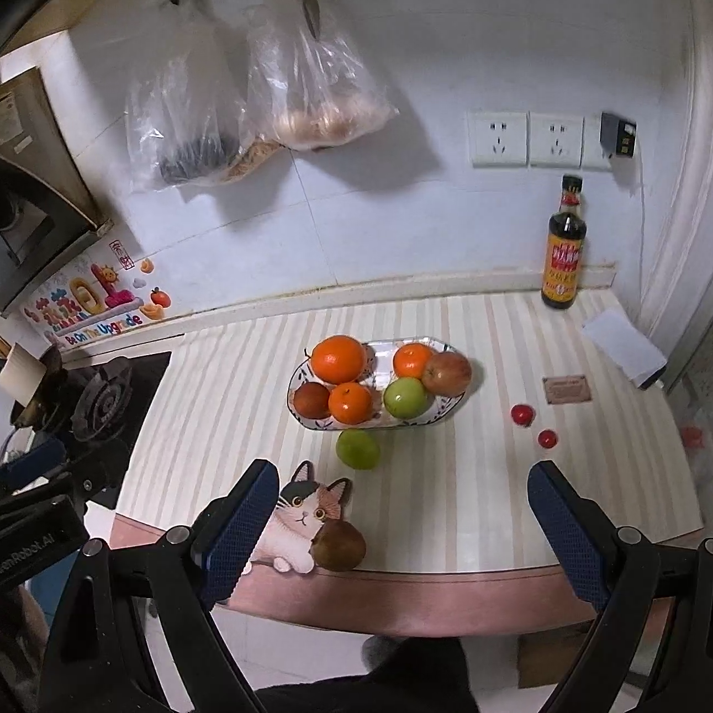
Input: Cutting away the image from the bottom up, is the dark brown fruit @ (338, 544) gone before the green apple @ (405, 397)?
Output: Yes
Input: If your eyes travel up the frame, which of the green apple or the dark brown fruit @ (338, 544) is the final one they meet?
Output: The green apple
